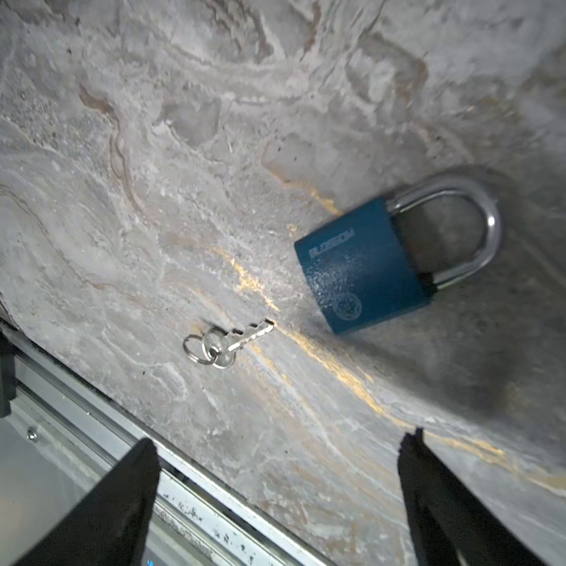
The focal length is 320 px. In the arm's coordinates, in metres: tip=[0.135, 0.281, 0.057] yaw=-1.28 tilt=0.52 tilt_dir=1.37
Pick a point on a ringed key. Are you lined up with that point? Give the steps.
Ringed key: pixel (229, 337)
Going straight down, the gripper lands at: (326, 376)
Error right in the image ≈ -0.050 m
Error up in the image ≈ 0.008 m
Image right, in the arm's axes = (cos(yaw), sin(yaw)) = (cos(-1.28), sin(-1.28)) = (0.287, -0.958)
Image up, in the arm's axes = (-sin(yaw), cos(yaw)) = (0.958, 0.287)
Move = error right × image right + error up × image up = -0.050 × (0.287, -0.958) + 0.008 × (0.958, 0.287) = (-0.007, 0.050) m
Target = tip + move = (0.135, 0.281) + (-0.007, 0.050) = (0.128, 0.331) m
Length of the move = √((-0.007)² + 0.050²) = 0.050 m
Lined up (within 0.02 m)? 0.050 ≥ 0.02, so no
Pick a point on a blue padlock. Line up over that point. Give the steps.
Blue padlock: pixel (371, 264)
Going straight down, the gripper lands at: (326, 376)
Error right in the image ≈ 0.018 m
Error up in the image ≈ 0.050 m
Image right, in the arm's axes = (cos(yaw), sin(yaw)) = (cos(-1.28), sin(-1.28)) = (0.287, -0.958)
Image up, in the arm's axes = (-sin(yaw), cos(yaw)) = (0.958, 0.287)
Move = error right × image right + error up × image up = 0.018 × (0.287, -0.958) + 0.050 × (0.958, 0.287) = (0.053, -0.003) m
Target = tip + move = (0.135, 0.281) + (0.053, -0.003) = (0.188, 0.278) m
Length of the move = √(0.053² + (-0.003)²) = 0.053 m
Lined up already (within 0.02 m)? 0.053 ≥ 0.02, so no
